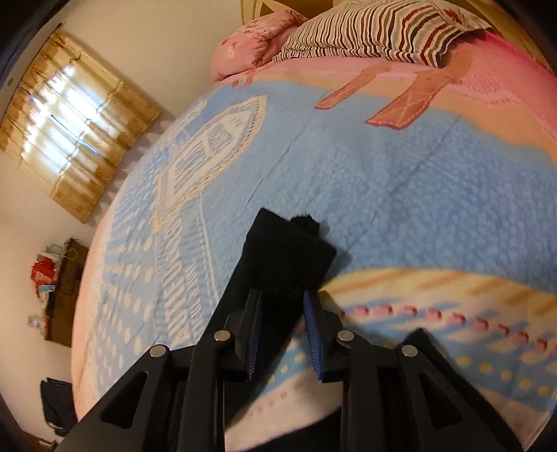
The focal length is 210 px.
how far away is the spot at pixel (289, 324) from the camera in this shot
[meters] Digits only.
0.119

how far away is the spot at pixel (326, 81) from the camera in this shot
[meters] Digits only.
0.271

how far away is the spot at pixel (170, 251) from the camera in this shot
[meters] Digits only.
0.281

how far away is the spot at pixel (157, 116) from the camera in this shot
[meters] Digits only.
1.528

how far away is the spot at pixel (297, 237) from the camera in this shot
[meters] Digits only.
0.125

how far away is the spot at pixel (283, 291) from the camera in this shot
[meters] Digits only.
0.123

